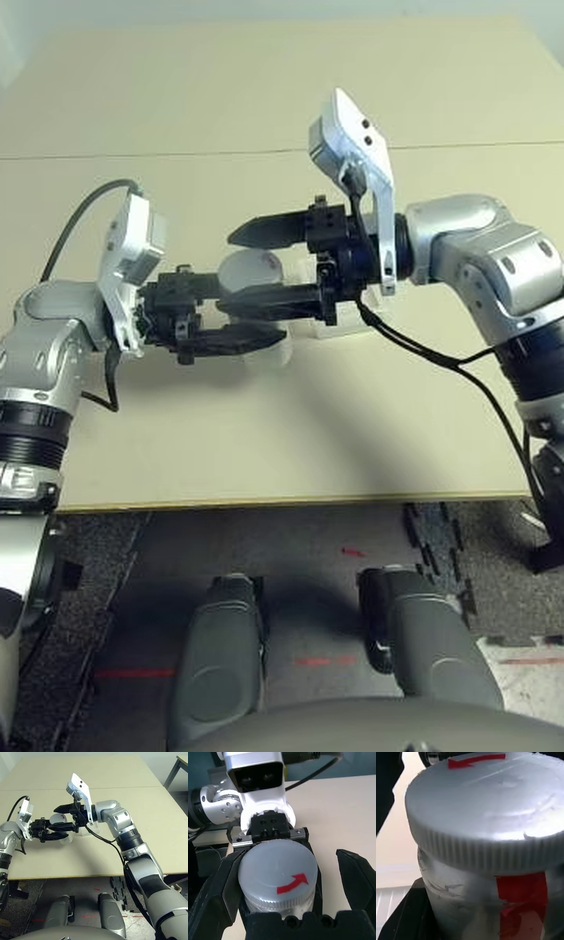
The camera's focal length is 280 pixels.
depth of the whitish-grey red-marked cylindrical bottle at (503, 907) ... 3.1 inches
the surface at (507, 899) z distance from camera ... 3.1 inches
straight-line distance the whitish-grey red-marked cylindrical bottle at (503, 907) to the surface at (531, 931) ... 0.6 inches
